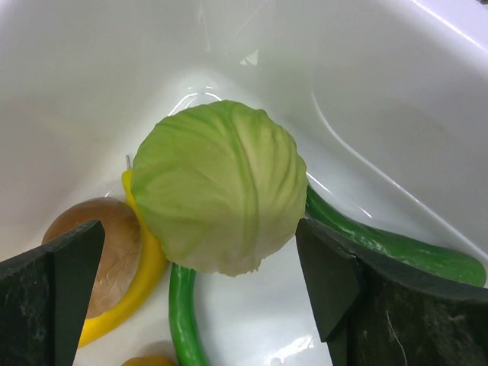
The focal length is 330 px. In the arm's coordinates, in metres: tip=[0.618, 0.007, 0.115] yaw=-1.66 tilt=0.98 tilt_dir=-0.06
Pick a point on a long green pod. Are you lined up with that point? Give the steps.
Long green pod: pixel (440, 261)
Where the gripper would land if lowered vertically: (200, 225)
Error right in the picture: about 0.144 m
Error up in the picture: about -0.024 m
Picture right, in the arm's axes = (cos(yaw), sin(yaw)) = (cos(-1.66), sin(-1.66)) = (-0.089, -0.996)
Picture up, in the arm's axes = (-sin(yaw), cos(yaw)) = (0.996, -0.089)
Move = error right * picture right + error up * picture up = 0.144 * (-0.089, -0.996) + (-0.024) * (0.996, -0.089) = (-0.037, -0.141) m
Goal = tip + move = (0.618, 0.007) + (-0.037, -0.141) = (0.581, -0.134) m
Distance to move = sqrt((-0.037)^2 + (-0.141)^2) = 0.146 m
Lined up (within 0.02 m)? 0.146 >= 0.02, so no
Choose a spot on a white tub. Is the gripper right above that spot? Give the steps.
White tub: pixel (393, 80)
Where the gripper would land if lowered vertically: (200, 225)
Error right in the picture: about 0.079 m
Error up in the picture: about 0.057 m
Picture right, in the arm's axes = (cos(yaw), sin(yaw)) = (cos(-1.66), sin(-1.66)) = (-0.089, -0.996)
Picture up, in the arm's axes = (-sin(yaw), cos(yaw)) = (0.996, -0.089)
Move = error right * picture right + error up * picture up = 0.079 * (-0.089, -0.996) + 0.057 * (0.996, -0.089) = (0.050, -0.084) m
Goal = tip + move = (0.618, 0.007) + (0.050, -0.084) = (0.668, -0.077) m
Distance to move = sqrt(0.050^2 + (-0.084)^2) = 0.098 m
Lined up (within 0.02 m)? 0.098 >= 0.02, so no
